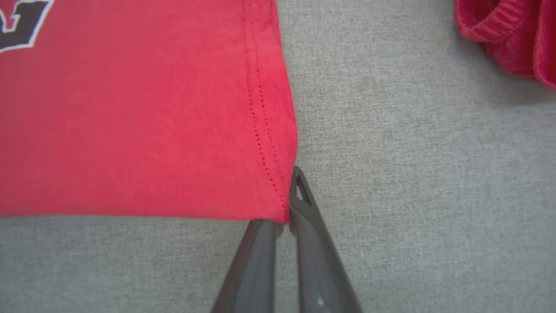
Prompt: Depth reading at point <441, 58> in mm? Number only.
Response: 130

Prompt: Roughly how far is point <314, 177> from point <89, 21> in the actual scene in mm? Number only.
Response: 163

Prompt: how far away is point <314, 177> from the camera in this shot
Give it in mm. Number only.
Response: 111

Prompt: 52 millimetres — is point <172, 61> closer than that to the camera? (yes/no)
Response: No.

Prompt: Tell me which of point <89, 21> and point <455, 290> sits nearer to the lens.
Response: point <455, 290>

